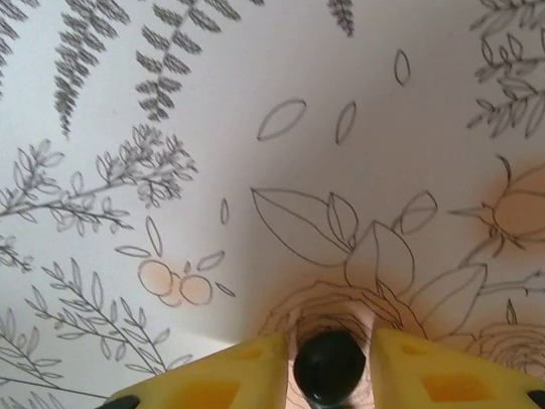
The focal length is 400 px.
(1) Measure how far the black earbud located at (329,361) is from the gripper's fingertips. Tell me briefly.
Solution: The separation between the fingertips and the black earbud located at (329,361) measures 0.2 in.
